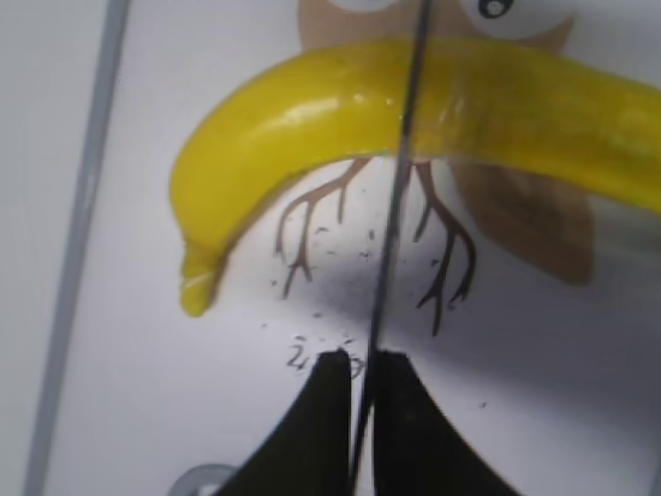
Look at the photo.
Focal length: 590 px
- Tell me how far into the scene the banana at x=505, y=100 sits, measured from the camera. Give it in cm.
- Estimated at 15.3 centimeters.
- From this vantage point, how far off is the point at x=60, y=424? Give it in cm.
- Estimated at 22.8 centimeters.
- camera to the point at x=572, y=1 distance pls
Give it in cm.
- 17.9 centimeters, roughly.
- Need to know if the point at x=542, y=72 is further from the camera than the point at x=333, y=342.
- no
